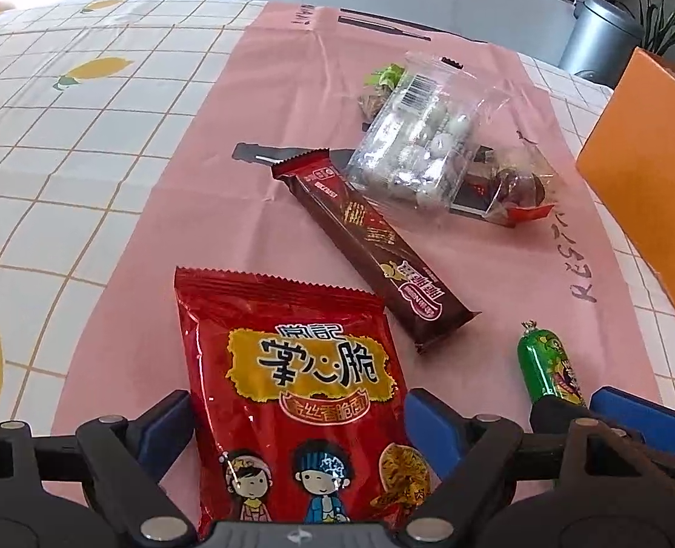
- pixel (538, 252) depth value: 10in.
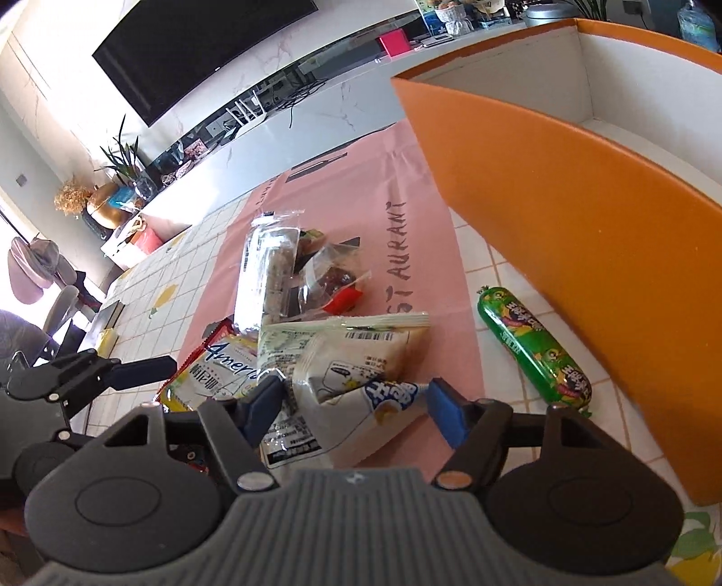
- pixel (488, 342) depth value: 7in.
